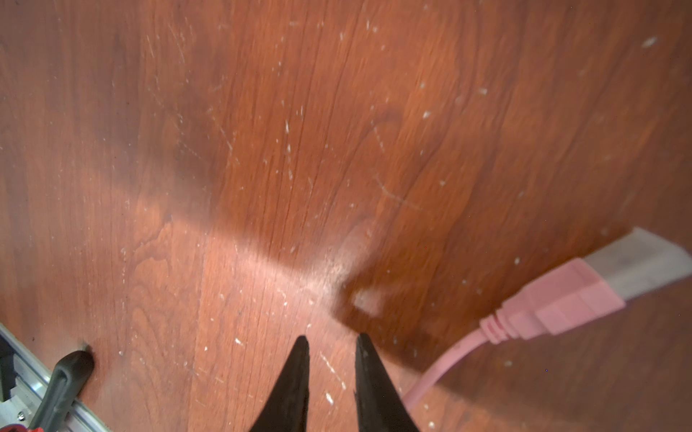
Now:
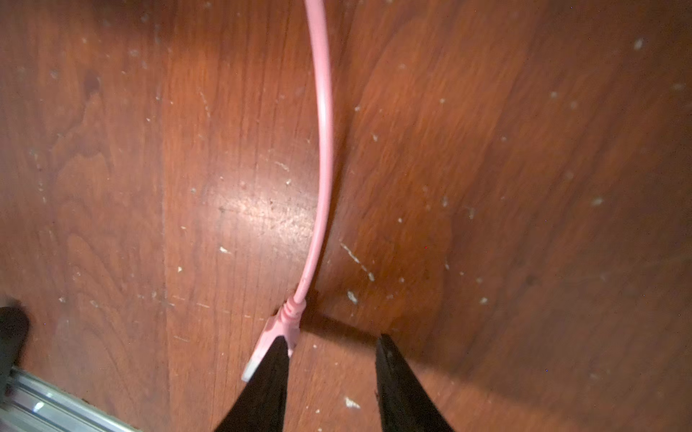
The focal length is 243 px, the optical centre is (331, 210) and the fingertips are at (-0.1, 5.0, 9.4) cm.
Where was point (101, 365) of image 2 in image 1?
[138, 411]
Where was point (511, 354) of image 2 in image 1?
out of view
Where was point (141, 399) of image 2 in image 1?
out of view
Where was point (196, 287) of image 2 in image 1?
[215, 365]
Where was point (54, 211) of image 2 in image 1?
[129, 290]
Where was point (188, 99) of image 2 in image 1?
[225, 238]
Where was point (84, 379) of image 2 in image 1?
[124, 420]
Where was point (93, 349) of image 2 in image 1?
[135, 396]
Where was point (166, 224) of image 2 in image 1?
[200, 315]
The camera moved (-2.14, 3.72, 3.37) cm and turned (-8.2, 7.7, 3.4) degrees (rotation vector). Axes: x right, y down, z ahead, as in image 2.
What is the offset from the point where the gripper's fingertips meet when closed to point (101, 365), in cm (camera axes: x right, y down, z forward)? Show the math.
Match in image 1: (138, 411)
Lens distortion: small, but non-square pixels can throw off triangulation
Depth by eye ~ 15.6 cm
Right of the camera ~ -14.8 cm
Down from the camera ~ 9.4 cm
From the fingertips = (right, down, depth) - fingertips = (-14.8, 9.4, 15.6) - (-0.1, 5.0, 9.4) = (-14.7, 4.4, 6.2) cm
Would closing now pinch that exact spot? no
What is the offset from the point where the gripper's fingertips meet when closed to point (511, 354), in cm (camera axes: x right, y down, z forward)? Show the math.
Match in image 1: out of view, so can't triangulate
Depth by eye ~ 8.8 cm
Right of the camera ~ 6.5 cm
Down from the camera ~ 4.9 cm
From the fingertips = (right, down, depth) - fingertips = (6.5, 4.9, 8.8) - (-0.1, 5.0, 9.4) = (6.6, -0.1, -0.6) cm
Would closing now pinch that exact spot? no
